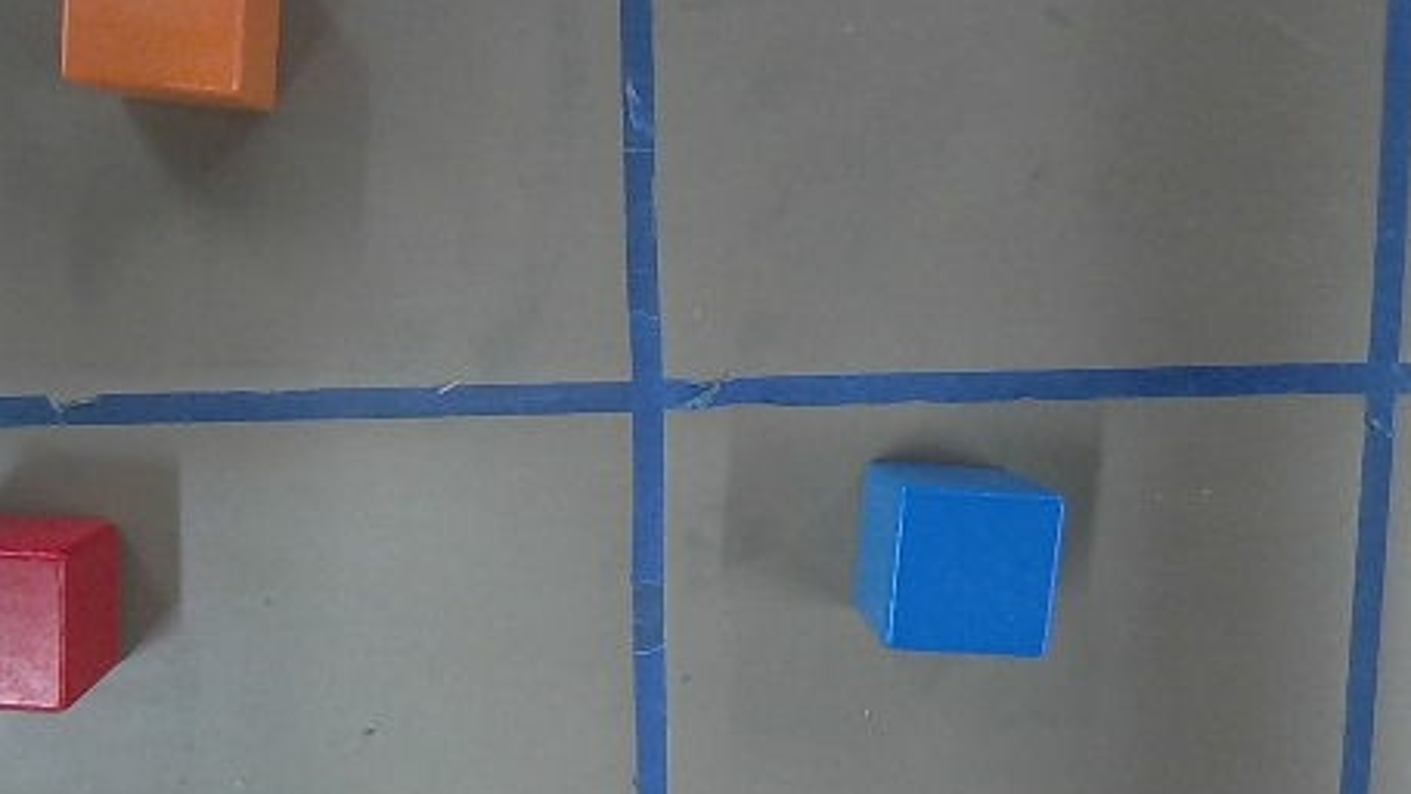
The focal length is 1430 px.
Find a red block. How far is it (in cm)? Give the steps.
Location: (10, 597)
Opposite edges: (10, 516), (10, 708)
Size in the image = 708 − 516 = 192 px
Physical size ≈ 6.0 cm
Distance = focal length × physical size / size in the image = 1430 × 6.0 / 192 = 44.7 cm
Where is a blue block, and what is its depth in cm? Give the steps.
Location: (959, 541)
Opposite edges: (861, 553), (1059, 567)
Size in the image = √((1059 − 861)² + (567 − 553)²) = 198 px
Physical size ≈ 6.0 cm
Distance = focal length × physical size / size in the image = 1430 × 6.0 / 198 = 43.3 cm
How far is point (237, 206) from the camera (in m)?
0.449
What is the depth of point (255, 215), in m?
0.450
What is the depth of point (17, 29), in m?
0.440
